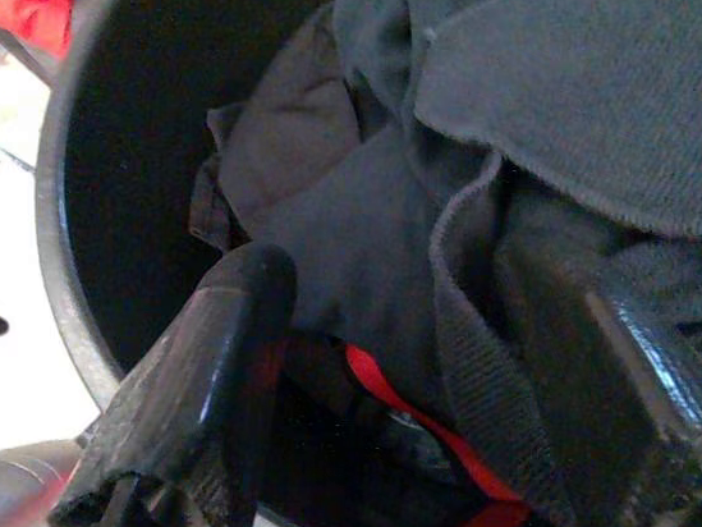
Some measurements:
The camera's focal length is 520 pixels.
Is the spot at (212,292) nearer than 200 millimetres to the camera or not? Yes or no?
yes

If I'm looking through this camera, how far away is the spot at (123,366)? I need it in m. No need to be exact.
Estimated at 0.15 metres.

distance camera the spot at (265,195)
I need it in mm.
Its depth is about 237 millimetres.

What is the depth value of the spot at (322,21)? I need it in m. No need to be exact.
Approximately 0.26 metres.

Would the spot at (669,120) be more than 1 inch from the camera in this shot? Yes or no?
yes

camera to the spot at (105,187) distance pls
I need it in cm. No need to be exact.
Roughly 20 centimetres.

